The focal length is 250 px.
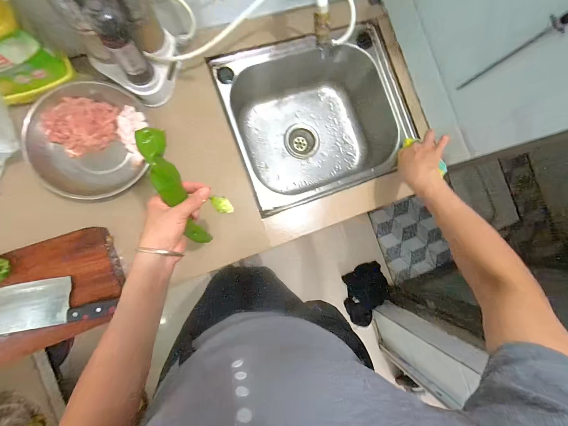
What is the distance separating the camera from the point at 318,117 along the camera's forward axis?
77.8 centimetres

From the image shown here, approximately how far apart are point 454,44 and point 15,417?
1651mm

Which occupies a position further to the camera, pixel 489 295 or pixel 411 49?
pixel 411 49

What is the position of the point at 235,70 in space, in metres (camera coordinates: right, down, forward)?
(-0.112, -0.330, 0.585)

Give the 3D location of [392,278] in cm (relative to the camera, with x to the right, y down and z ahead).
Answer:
(63.1, 38.2, 147.7)

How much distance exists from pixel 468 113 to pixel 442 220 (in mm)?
262

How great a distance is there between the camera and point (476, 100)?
49.0cm

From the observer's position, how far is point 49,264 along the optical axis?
45.6 centimetres

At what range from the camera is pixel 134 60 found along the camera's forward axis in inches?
16.75

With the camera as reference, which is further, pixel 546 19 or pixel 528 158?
pixel 528 158

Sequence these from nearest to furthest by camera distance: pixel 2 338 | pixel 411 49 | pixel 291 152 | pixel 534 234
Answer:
pixel 534 234 → pixel 2 338 → pixel 411 49 → pixel 291 152

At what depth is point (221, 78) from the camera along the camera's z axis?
57.4cm

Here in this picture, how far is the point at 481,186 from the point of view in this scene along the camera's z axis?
526mm

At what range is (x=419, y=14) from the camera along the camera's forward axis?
534mm

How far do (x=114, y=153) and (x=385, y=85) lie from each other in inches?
25.52

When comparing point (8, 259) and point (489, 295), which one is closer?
point (489, 295)

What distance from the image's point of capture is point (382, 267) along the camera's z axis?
1.419 m

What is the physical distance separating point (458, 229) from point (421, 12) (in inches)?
18.34

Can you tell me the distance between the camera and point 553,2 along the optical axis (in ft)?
1.100

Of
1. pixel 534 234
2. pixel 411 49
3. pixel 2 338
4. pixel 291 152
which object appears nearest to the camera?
pixel 534 234

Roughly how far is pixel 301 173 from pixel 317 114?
0.616 feet

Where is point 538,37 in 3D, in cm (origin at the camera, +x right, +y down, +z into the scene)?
(36.5, -25.2, 36.3)

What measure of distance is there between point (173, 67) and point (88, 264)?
16.42 inches
